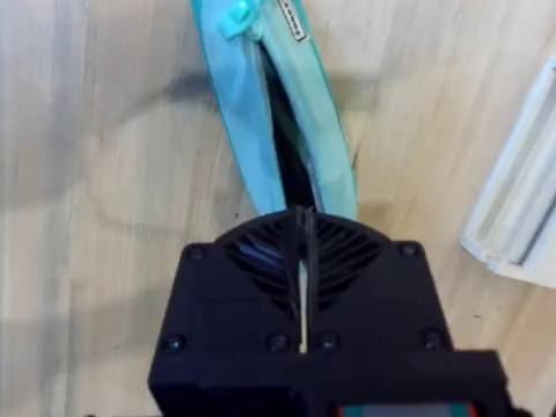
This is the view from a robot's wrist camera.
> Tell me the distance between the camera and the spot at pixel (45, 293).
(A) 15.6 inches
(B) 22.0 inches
A
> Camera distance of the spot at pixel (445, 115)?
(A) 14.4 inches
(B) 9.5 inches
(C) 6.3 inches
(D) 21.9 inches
A
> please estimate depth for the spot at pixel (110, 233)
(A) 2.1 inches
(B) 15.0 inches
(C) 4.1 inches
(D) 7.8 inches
B
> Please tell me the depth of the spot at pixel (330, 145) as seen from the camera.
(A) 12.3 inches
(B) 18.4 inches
A
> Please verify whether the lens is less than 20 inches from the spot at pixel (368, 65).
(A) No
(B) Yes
B
